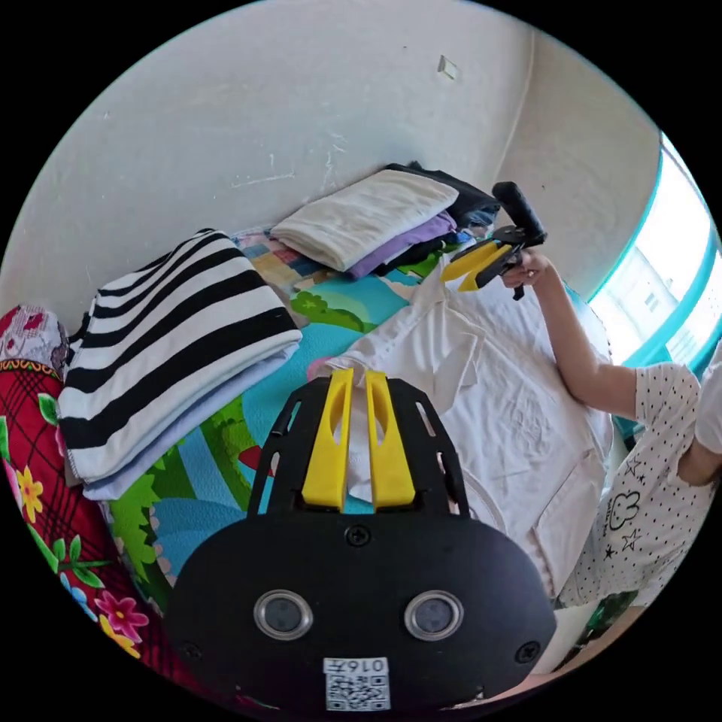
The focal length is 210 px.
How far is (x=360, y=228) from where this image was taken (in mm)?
373

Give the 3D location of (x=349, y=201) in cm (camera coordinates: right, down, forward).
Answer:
(-3.3, -41.4, 43.2)

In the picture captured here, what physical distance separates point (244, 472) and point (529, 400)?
432 mm

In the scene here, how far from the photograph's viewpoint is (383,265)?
0.412m

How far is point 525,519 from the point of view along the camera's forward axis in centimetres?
19.6

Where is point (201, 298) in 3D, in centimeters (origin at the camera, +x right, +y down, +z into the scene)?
(-18.7, -8.2, 19.7)

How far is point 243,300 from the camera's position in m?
0.211

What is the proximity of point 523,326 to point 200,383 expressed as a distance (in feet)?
1.900

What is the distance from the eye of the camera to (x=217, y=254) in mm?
230

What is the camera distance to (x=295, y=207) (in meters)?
0.492

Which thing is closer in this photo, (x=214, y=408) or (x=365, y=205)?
(x=214, y=408)

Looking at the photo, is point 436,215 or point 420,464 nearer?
point 420,464

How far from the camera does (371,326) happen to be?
34.3cm

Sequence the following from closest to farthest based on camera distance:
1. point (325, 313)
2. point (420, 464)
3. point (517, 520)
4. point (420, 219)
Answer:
point (420, 464) → point (517, 520) → point (325, 313) → point (420, 219)

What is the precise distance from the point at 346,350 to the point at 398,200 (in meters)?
0.440

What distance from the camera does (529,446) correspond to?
0.834ft

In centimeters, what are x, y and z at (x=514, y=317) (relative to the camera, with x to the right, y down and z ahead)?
(35.2, -11.8, 40.8)

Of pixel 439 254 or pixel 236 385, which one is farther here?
pixel 439 254

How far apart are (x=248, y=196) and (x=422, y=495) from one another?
641 millimetres

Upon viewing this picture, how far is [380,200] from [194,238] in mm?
438

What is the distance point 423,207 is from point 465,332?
1.130 feet

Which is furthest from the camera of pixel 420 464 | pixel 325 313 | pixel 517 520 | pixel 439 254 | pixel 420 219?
pixel 439 254

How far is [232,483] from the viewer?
0.640 ft
